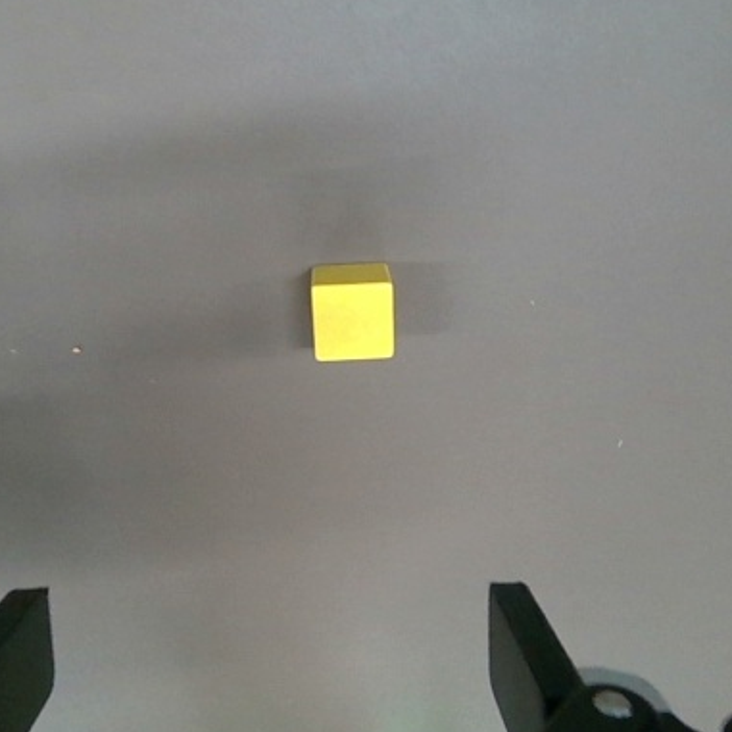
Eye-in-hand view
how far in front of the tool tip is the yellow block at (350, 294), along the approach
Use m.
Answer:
Around 0.30 metres forward.
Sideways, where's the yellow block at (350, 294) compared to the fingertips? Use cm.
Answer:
Maybe 3 centimetres right.
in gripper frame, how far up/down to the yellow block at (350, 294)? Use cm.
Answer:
It's 5 centimetres up in the gripper's frame.
